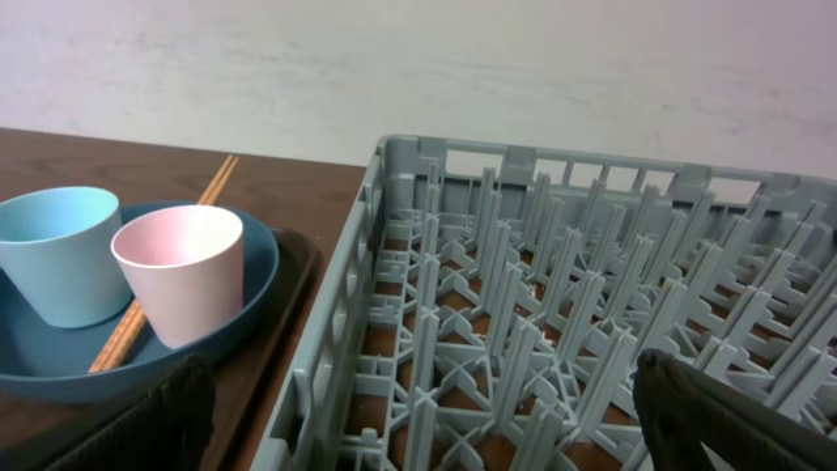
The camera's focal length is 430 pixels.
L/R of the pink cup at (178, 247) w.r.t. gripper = left
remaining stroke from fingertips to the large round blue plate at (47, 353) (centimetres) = 15
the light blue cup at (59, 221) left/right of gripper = left
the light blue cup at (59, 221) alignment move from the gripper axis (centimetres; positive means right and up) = [-26, -5]
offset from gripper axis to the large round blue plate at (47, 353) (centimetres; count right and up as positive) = [-25, -12]
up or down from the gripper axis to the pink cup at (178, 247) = down
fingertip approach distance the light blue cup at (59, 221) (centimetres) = 21
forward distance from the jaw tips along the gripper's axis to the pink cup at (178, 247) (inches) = 8
